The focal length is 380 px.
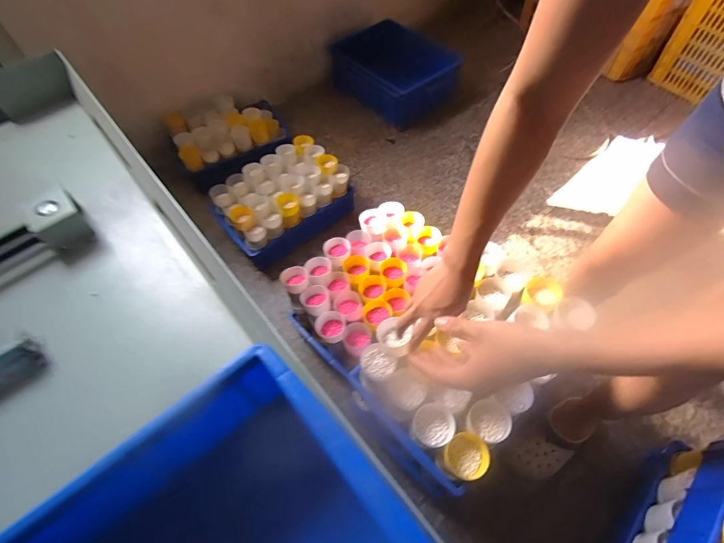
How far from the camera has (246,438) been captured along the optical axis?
15.69 inches

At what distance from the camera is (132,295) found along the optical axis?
51.1 cm

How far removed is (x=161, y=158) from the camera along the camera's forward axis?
1.234m

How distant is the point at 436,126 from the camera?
4.933 feet

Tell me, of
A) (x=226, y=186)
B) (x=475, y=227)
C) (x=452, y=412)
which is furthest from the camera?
(x=226, y=186)

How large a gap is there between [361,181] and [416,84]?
41.9 centimetres

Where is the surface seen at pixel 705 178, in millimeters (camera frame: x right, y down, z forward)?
(459, -124, 518)

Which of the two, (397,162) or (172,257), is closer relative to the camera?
(172,257)

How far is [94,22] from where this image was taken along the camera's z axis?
45.69 inches

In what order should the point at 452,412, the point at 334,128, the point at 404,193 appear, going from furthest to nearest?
1. the point at 334,128
2. the point at 404,193
3. the point at 452,412

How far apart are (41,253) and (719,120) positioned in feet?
3.083

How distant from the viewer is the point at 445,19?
5.895 feet

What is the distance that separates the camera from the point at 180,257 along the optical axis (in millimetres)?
534

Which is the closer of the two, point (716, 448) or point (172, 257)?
point (172, 257)

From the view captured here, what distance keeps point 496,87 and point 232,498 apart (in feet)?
5.311

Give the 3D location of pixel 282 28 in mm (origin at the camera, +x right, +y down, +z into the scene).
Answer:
(-297, -907, 1426)

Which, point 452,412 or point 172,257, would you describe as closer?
point 172,257

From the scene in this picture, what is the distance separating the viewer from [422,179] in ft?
4.485

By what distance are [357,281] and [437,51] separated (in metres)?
1.063

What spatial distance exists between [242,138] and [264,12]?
45.3 centimetres

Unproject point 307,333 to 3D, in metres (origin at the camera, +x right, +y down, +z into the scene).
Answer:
(-0.140, 0.159, 0.973)

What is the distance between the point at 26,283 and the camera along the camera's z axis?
52.2 cm

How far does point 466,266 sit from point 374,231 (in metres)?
0.528
